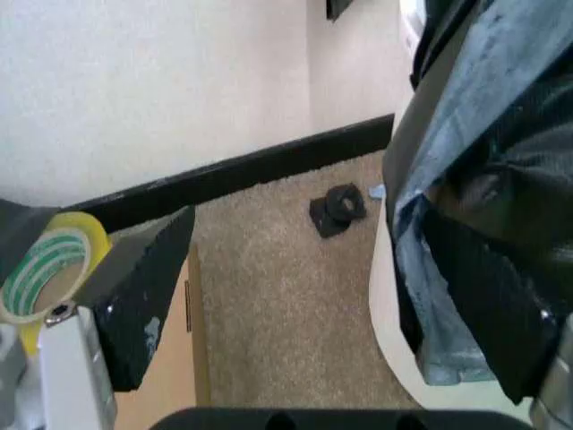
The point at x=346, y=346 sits 35cm from the camera.
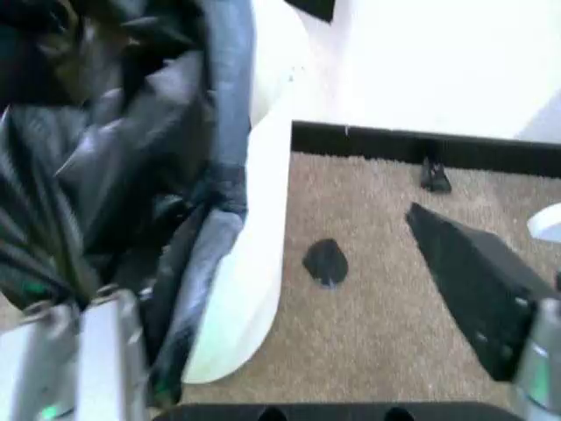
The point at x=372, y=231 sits 46cm from the camera.
